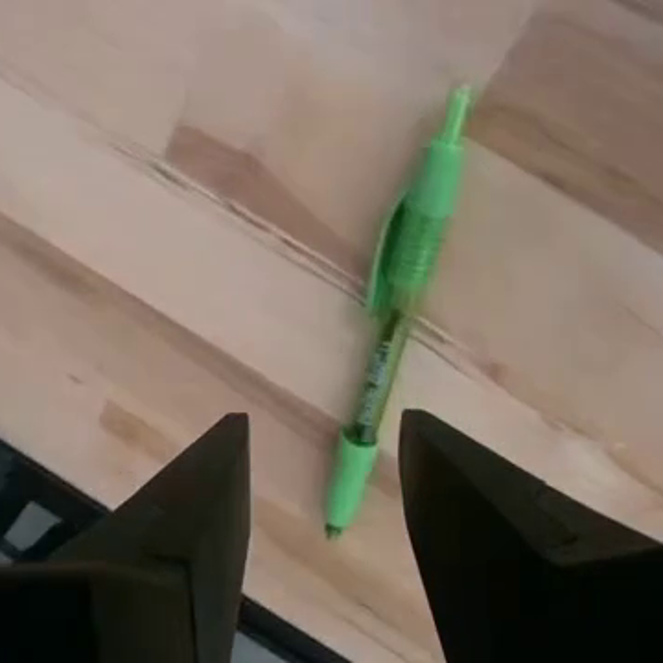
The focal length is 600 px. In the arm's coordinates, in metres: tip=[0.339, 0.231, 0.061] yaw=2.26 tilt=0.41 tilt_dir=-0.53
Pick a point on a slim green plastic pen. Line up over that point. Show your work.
Slim green plastic pen: pixel (396, 302)
Spot straight below the gripper: (391, 305)
Offset right in the image ≈ 0.001 m
Offset up in the image ≈ 0.000 m
Image right, in the arm's axes = (cos(yaw), sin(yaw)) = (cos(2.26), sin(2.26)) = (-0.636, 0.772)
Image up, in the arm's axes = (-sin(yaw), cos(yaw)) = (-0.772, -0.636)
Move = offset right · image right + offset up · image up = 0.001 · (-0.636, 0.772) + 0.000 · (-0.772, -0.636) = (-0.001, 0.001) m
Goal = tip + move = (0.339, 0.231) + (-0.001, 0.001) = (0.338, 0.232) m
Length of the move = √((-0.001)² + 0.001²) = 0.001 m
Lined up before the move (within 0.02 m)? 0.001 < 0.02, so yes
